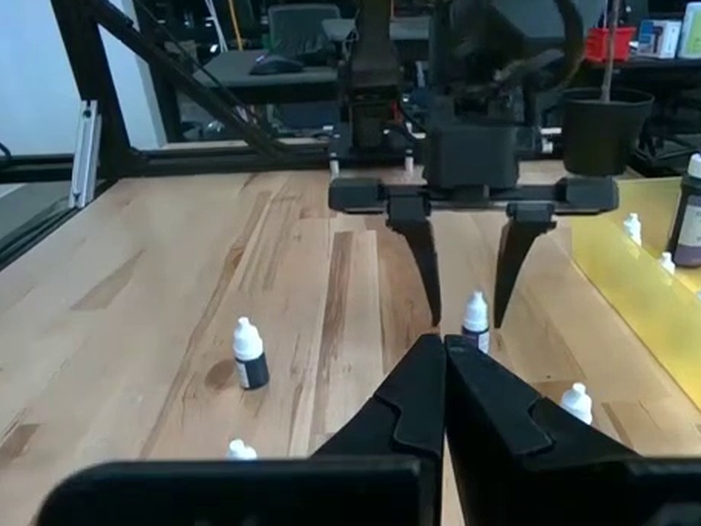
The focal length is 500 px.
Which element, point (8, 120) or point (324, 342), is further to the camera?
point (8, 120)

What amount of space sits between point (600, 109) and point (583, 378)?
0.441 m

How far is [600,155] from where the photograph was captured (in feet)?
2.107

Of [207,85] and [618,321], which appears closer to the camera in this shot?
[618,321]

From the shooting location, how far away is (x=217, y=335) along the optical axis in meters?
0.387

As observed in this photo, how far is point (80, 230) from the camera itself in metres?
0.591

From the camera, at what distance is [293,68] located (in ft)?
3.719

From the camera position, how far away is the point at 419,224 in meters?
0.316

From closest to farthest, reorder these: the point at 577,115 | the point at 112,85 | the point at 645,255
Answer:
the point at 645,255, the point at 577,115, the point at 112,85

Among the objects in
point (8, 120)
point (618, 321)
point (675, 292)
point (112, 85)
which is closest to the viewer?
point (675, 292)

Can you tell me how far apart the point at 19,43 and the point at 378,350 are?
2265mm

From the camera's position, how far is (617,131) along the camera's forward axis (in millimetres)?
622

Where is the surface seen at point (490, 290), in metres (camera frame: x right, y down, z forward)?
(0.118, 0.023, 0.411)

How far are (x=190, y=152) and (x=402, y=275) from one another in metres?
0.467

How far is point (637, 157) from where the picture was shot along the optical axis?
26.51 inches

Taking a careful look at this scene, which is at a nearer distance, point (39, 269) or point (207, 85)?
point (39, 269)

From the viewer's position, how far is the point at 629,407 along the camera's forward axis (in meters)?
0.285

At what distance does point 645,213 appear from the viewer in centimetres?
44.5

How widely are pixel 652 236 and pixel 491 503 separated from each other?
18.76 inches

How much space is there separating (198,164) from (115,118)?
12.1 centimetres

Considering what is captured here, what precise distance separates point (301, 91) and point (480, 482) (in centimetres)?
104.7

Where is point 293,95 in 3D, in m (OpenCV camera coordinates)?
(-0.114, -0.343, 1.041)

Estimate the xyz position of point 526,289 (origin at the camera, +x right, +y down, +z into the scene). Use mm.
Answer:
(149, 22, 409)
